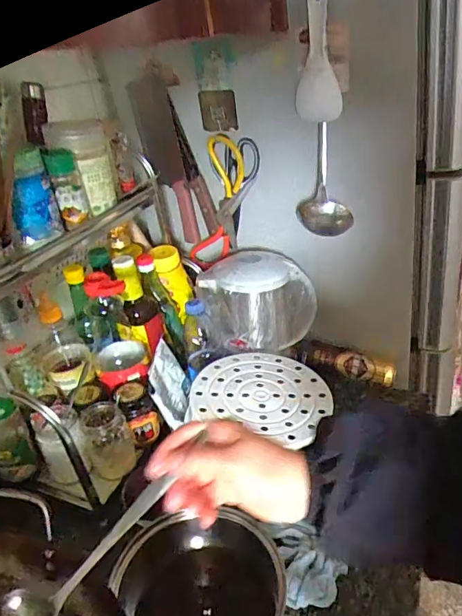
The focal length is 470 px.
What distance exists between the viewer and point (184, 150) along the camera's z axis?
2.907 ft

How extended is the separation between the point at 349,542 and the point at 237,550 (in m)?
0.292

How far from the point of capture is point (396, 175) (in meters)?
1.032

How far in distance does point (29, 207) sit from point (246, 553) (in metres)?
0.522

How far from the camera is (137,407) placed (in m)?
0.717

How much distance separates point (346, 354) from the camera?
35.91 inches

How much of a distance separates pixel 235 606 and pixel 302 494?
0.303 meters

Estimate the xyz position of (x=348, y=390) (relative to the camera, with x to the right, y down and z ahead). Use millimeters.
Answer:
(215, 152, 859)

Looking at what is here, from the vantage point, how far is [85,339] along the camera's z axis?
77.9 cm

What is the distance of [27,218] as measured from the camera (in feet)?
2.035

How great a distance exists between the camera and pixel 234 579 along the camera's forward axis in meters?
0.579

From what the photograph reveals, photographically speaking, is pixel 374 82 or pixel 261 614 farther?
pixel 374 82

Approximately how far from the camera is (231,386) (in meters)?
0.730

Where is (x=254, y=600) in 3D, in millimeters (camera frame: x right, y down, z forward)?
(28, 353, 571)

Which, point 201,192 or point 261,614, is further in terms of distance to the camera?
point 201,192

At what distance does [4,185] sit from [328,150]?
577 mm

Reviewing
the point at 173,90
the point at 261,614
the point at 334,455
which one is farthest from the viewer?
the point at 173,90

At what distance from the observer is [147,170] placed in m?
0.823

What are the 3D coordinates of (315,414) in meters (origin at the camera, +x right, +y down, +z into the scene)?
(0.123, 0.154, 0.679)

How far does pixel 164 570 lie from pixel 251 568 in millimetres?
106

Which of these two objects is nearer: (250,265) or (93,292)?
(93,292)

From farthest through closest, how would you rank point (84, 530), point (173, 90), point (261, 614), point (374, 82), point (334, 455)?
point (173, 90), point (374, 82), point (84, 530), point (261, 614), point (334, 455)

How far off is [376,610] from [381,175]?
82.1cm
